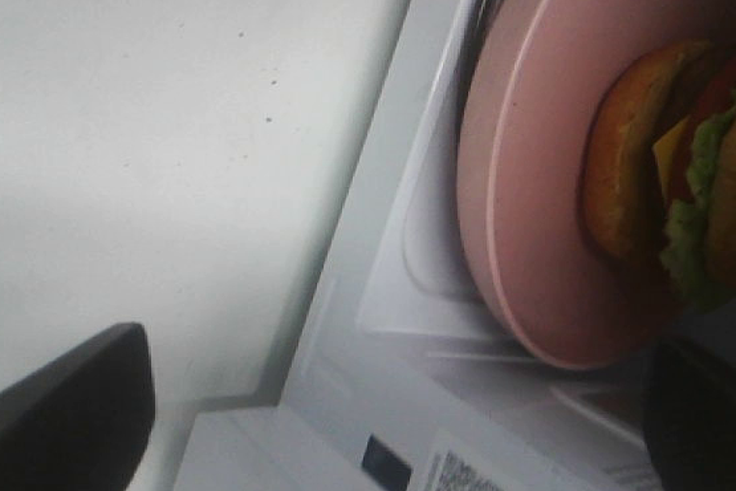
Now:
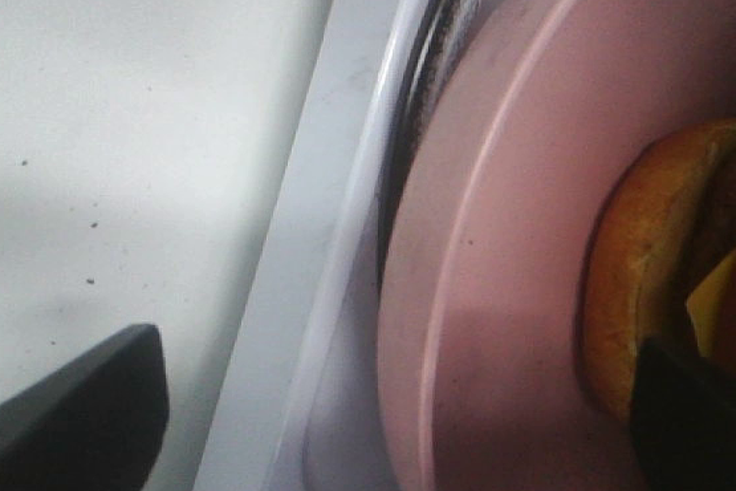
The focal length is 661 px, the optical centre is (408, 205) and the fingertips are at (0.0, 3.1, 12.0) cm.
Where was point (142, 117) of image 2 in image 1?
[300, 12]
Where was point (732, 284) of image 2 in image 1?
[684, 135]
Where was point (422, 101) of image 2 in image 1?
[487, 4]
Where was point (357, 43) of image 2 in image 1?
out of view
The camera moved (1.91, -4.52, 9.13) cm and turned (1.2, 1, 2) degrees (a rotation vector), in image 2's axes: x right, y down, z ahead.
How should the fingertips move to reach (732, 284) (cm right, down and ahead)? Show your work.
Match in image 1: (684, 135)
Lens distortion: small
Corrected for the turn = (684, 135) rotated by (-1.2, -1, -2) degrees = (668, 140)
Parallax in y = 140 - 284 = -144 px
Pixels from centre = 140 - 205 = -65 px
Depth = (focal length * move down - pixels from centre * move ahead) / parallax = (661 * (-4.52) - (-65) * 9.13) / (-144) = (-2987.72 - (-593.45)) / (-144) = -2394.27 / (-144) = 16.6 cm
Right of the camera = (x - centre x) * depth / focal length = (732 - 408) * 16.6 / 661 = 8.1 cm
Down from the camera = (y - centre y) * depth / focal length = (284 - 205) * 16.6 / 661 = 2.0 cm
From the fingertips = (right, down, depth) - fingertips = (8.1, 2.0, 16.6) - (0.0, 3.1, 12.0) = (8.1, -1.1, 4.6) cm
Between the fingers? no
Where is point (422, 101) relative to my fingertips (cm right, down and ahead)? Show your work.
Match in image 1: (487, 4)
Lens distortion: small
Corrected for the turn = (487, 4) rotated by (-1.2, -1, -2) degrees = (468, 17)
Parallax in y = 17 - 101 = -84 px
Pixels from centre = 17 - 205 = -188 px
Depth = (focal length * move down - pixels from centre * move ahead) / parallax = (661 * (-4.52) - (-188) * 9.13) / (-84) = (-2987.72 - (-1716.44)) / (-84) = -1271.28 / (-84) = 15.1 cm
Right of the camera = (x - centre x) * depth / focal length = (422 - 408) * 15.1 / 661 = 0.3 cm
Down from the camera = (y - centre y) * depth / focal length = (101 - 205) * 15.1 / 661 = -2.4 cm
From the fingertips = (right, down, depth) - fingertips = (0.3, -2.4, 15.1) - (0.0, 3.1, 12.0) = (0.3, -5.5, 3.1) cm
Between the fingers? no
